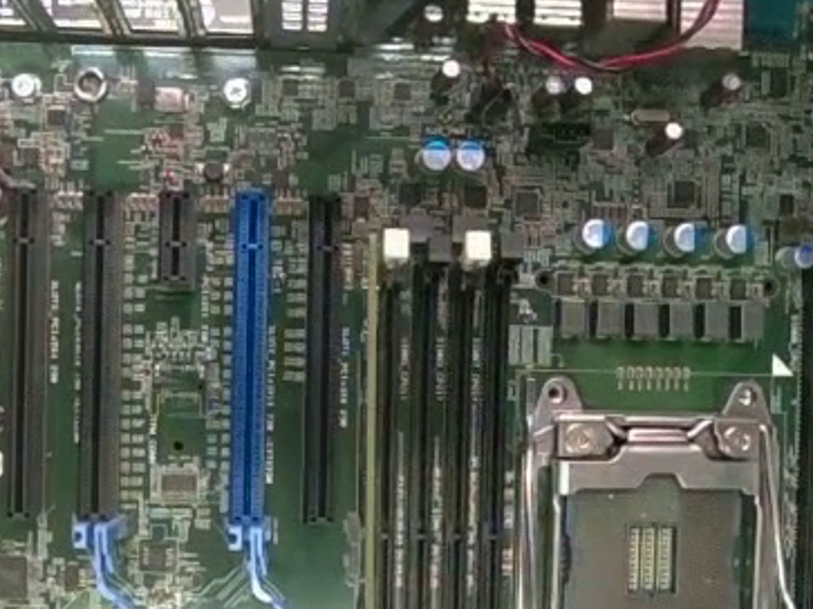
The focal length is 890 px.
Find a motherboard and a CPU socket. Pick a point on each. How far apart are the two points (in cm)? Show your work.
Motherboard: at (260, 370), depth ≈ 24.8 cm
CPU socket: at (652, 594), depth ≈ 25.3 cm
Gap across the image ≈ 13.0 cm
Depth gap = 25.3 - 24.8 = 0.5 cm
Straight-line distance = √(gap across the image² + depth gap²) = √(13.0² + 0.5²) = 13.0 cm
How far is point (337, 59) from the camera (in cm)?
25.1
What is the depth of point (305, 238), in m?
0.250
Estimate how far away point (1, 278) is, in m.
0.246
